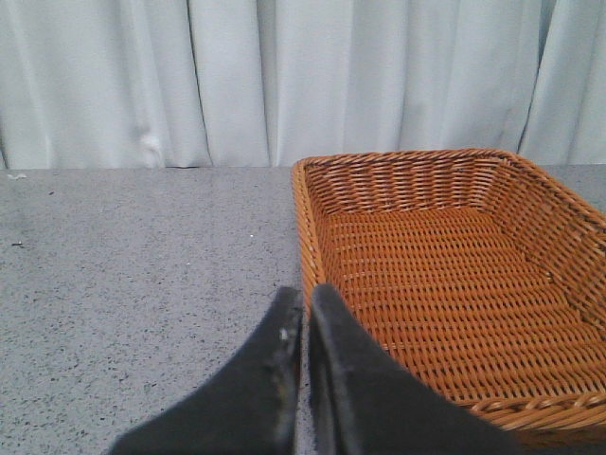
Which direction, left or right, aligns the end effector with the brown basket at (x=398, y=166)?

right

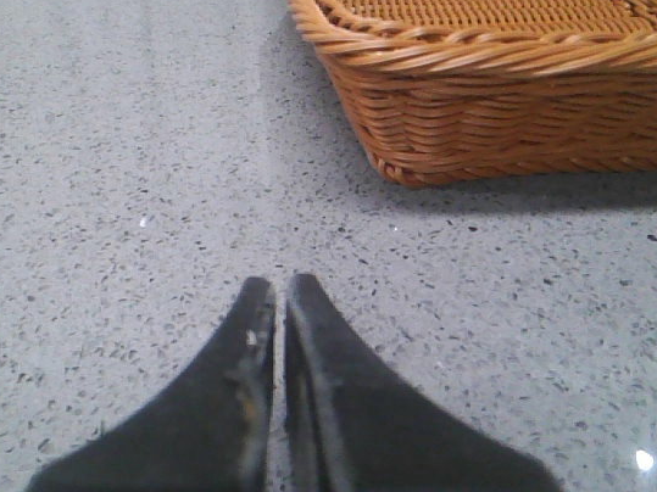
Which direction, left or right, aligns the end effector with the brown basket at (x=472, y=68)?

right

